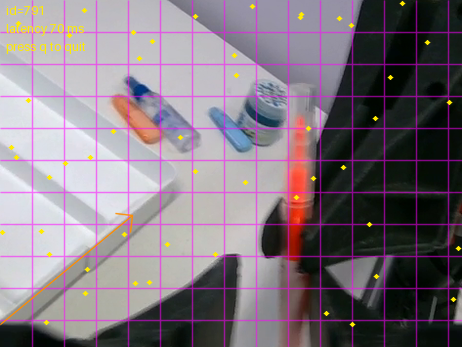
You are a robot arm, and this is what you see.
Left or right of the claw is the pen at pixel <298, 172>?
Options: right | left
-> right
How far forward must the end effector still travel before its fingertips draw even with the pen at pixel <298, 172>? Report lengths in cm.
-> 0.9 cm.
